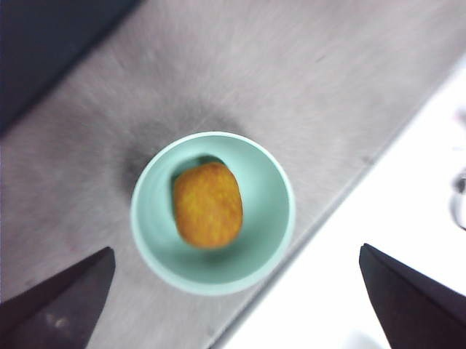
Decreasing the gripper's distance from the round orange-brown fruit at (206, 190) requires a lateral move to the left.
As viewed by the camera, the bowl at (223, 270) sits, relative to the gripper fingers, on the left.
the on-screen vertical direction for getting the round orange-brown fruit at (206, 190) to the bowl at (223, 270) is down
